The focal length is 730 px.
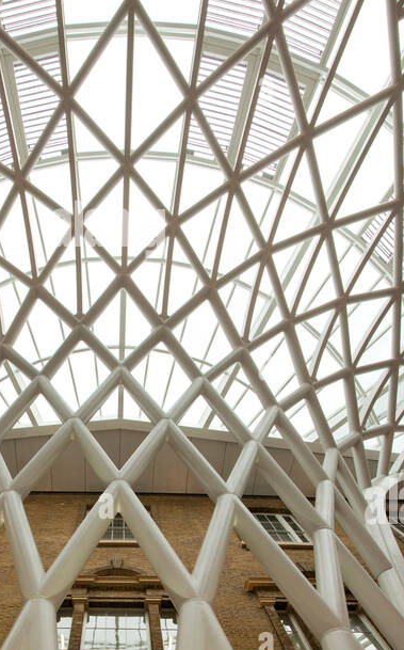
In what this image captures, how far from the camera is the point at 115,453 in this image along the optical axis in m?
27.7

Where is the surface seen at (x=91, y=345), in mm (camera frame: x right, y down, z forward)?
(-2681, 462, 17236)

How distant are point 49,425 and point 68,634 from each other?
8.43 m

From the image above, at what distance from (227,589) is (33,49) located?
688 inches

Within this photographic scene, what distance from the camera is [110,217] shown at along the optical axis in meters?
25.5

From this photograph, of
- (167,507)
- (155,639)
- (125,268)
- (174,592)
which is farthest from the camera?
(167,507)

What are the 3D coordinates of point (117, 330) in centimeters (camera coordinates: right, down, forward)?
(-337, 17, 2848)

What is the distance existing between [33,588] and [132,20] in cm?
1106

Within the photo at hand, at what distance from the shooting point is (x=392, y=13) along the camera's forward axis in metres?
15.4

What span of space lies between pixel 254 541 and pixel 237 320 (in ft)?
49.9

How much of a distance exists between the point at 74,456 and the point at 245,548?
22.9ft

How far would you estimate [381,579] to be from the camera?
17.5 m

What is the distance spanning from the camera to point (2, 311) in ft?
93.7

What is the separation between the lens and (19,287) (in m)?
27.7

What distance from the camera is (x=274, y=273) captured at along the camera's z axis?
1785cm

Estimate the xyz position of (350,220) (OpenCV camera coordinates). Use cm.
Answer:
(335, -245, 1728)

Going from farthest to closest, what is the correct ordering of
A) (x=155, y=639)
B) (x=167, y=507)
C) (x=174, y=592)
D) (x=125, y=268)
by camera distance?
(x=167, y=507) → (x=155, y=639) → (x=125, y=268) → (x=174, y=592)

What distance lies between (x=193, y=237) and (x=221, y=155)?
10284 mm

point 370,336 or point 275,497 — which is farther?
point 275,497

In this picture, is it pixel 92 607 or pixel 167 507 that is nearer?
pixel 92 607

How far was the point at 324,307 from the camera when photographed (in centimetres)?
1812

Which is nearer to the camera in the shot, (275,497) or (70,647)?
(70,647)

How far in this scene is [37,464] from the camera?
15.2 m
